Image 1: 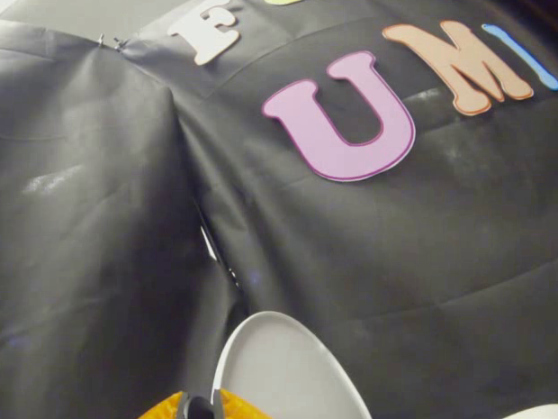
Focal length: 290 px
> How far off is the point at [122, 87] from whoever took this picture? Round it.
0.64 m
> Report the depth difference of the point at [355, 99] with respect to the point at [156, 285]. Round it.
0.19 m
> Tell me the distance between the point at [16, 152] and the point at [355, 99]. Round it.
0.66 m
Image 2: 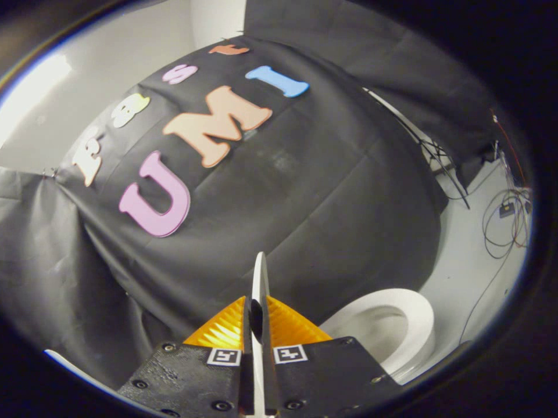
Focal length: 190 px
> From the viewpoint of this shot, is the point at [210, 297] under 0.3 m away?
No
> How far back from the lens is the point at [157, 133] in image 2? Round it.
0.58 m
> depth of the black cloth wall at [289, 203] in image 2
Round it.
0.55 m
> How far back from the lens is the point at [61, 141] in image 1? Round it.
0.41 m
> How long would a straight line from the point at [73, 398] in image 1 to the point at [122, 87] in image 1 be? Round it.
0.80 m
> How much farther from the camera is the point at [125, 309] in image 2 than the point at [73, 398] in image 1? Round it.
0.17 m
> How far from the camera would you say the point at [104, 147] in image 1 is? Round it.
0.47 m
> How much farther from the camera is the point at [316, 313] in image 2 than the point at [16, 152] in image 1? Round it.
0.16 m
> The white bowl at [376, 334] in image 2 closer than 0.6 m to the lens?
Yes
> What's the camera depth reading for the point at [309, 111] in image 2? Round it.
0.58 m
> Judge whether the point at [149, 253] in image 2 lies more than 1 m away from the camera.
No
